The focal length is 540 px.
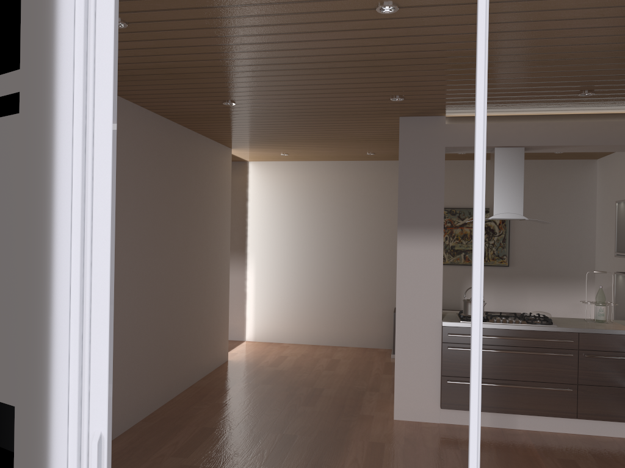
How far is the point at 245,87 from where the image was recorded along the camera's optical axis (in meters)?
3.91

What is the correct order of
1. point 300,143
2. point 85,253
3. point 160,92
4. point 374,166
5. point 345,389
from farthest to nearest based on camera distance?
point 374,166 → point 300,143 → point 345,389 → point 160,92 → point 85,253

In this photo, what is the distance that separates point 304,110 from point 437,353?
7.91 feet

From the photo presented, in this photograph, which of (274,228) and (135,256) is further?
(274,228)

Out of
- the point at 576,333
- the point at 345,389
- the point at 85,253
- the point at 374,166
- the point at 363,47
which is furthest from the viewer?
the point at 374,166

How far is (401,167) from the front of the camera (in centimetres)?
481

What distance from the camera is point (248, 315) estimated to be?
812 centimetres

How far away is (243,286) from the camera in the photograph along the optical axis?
8.14 metres

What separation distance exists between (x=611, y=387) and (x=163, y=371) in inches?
154

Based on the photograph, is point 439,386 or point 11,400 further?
point 439,386

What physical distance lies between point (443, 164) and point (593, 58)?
1.72 metres

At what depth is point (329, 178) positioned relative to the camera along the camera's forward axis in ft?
25.9

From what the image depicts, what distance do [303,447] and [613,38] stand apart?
11.2 ft

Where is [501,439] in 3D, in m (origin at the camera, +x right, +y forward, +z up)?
(1.54, 4.41, -1.67)

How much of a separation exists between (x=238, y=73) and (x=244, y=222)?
4.68 meters

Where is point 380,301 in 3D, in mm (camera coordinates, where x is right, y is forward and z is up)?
(976, 7765, -976)

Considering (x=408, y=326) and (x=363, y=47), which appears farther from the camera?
(x=408, y=326)

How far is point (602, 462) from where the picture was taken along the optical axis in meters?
4.00

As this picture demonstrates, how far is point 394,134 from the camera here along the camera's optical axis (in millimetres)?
5700

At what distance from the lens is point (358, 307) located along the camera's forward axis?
7822 mm

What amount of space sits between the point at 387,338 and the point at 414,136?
3792 mm

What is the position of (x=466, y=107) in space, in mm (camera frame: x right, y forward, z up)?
(1251, 4410, 1032)

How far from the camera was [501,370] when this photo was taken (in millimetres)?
4580
